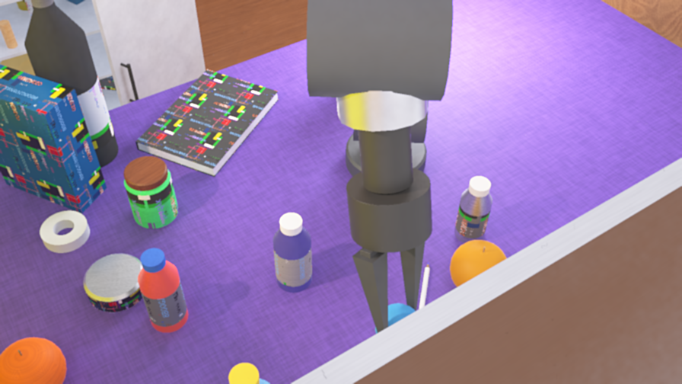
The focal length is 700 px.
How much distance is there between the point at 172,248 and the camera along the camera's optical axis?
42.45 inches

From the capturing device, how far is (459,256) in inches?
39.07

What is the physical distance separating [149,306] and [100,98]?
384 millimetres

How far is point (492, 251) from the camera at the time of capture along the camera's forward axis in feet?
3.23

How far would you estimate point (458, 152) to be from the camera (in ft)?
4.05

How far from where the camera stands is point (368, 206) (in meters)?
0.64

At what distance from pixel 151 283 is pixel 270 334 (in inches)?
7.17

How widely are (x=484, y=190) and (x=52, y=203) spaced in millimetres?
685

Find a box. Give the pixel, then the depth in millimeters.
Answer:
[46,142], 1021 millimeters

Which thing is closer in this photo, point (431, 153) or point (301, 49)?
point (431, 153)

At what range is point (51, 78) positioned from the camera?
1.05 metres

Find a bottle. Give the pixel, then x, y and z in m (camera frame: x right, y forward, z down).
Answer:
(292, 254), at (-0.066, 0.960, 0.086)

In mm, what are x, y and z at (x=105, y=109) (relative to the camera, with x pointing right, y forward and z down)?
(-386, 1153, -135)

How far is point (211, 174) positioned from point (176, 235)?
13.8 centimetres

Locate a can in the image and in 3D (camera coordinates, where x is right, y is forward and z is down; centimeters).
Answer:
[113, 283], at (-31.9, 98.9, 12.8)

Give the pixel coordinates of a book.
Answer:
(208,122)

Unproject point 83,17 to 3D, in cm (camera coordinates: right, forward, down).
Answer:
(-78.5, 214.3, -53.2)

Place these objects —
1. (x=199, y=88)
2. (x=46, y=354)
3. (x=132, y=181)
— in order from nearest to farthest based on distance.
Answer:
(x=46, y=354) < (x=132, y=181) < (x=199, y=88)

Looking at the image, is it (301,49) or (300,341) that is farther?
(301,49)

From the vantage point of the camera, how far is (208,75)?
1.35 m

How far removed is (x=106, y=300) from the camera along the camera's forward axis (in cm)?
97.2
